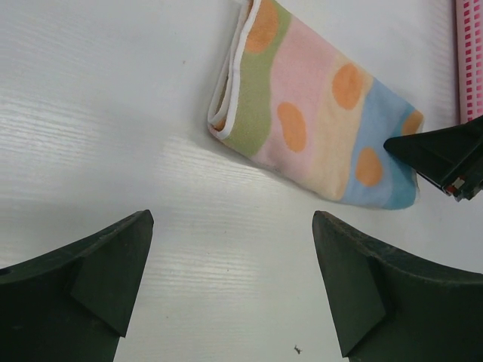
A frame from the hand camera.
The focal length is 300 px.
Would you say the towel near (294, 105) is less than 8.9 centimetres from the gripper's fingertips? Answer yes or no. no
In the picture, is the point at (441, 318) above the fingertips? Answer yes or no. no
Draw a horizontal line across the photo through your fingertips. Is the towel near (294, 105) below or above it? above
